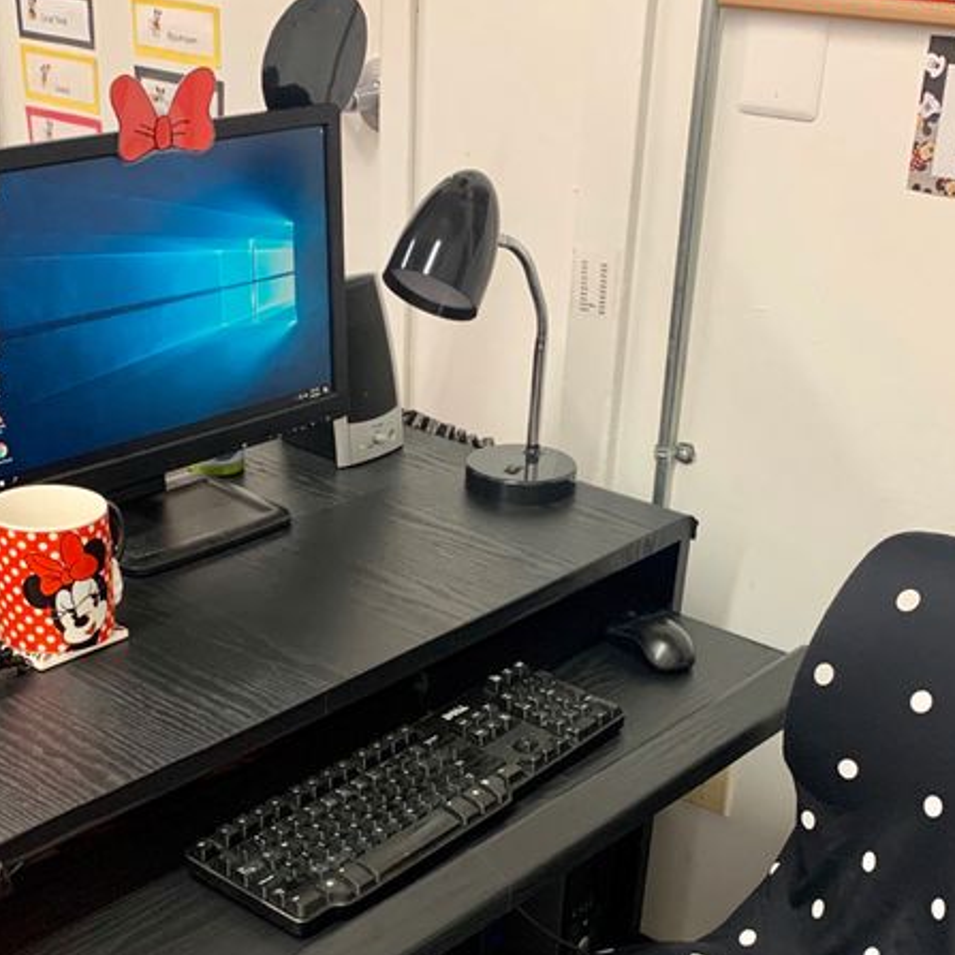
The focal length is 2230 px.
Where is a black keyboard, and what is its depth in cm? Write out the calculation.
Position in the image: (402, 797)
Endpoints: (227, 891), (595, 695)
Span in pixels = sqrt((595 - 227)^2 + (891 - 695)^2) = 417 px
Physical span: about 39.4 cm
Distance = focal length * physical span / span in pixels = 2230 * 39.4 / 417 = 210.7 cm
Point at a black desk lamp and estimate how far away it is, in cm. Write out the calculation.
Position in the image: (458, 293)
Endpoints: (436, 186), (535, 503)
Span in pixels = sqrt((535 - 436)^2 + (503 - 186)^2) = 332 px
Physical span: about 33.6 cm
Distance = focal length * physical span / span in pixels = 2230 * 33.6 / 332 = 225.7 cm
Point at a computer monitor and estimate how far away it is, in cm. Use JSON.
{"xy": [142, 310], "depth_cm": 224.4}
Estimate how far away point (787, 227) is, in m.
2.48
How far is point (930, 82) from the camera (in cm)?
231.0
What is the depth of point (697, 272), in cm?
258.3
